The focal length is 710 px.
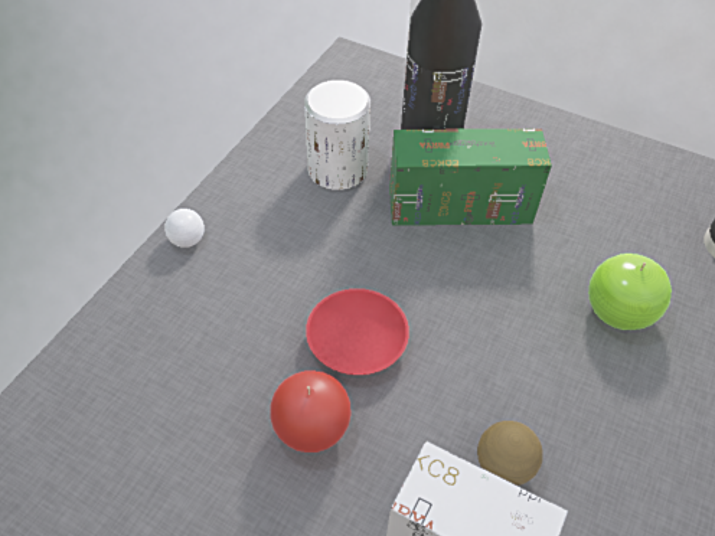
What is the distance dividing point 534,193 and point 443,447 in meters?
0.31

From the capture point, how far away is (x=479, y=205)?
807 mm

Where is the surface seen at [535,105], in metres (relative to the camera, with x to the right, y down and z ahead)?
(0.240, -0.218, 0.971)

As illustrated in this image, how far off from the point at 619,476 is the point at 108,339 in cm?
51.5

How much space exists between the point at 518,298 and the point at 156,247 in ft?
1.34

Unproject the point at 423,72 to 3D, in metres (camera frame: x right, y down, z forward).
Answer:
(0.071, -0.211, 0.775)

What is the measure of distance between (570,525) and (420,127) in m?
0.46

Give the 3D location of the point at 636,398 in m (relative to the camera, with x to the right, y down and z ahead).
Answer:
(0.272, 0.127, 0.695)

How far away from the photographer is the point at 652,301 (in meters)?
0.69

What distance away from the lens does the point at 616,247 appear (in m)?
0.82

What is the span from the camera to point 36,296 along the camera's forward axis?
1777 millimetres

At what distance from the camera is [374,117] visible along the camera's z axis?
951 millimetres

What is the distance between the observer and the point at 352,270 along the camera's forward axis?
2.587ft

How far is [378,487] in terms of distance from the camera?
24.92 inches

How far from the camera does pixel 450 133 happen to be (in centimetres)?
79.1

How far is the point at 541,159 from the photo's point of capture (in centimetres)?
76.8

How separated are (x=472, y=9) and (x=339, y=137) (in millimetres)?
191
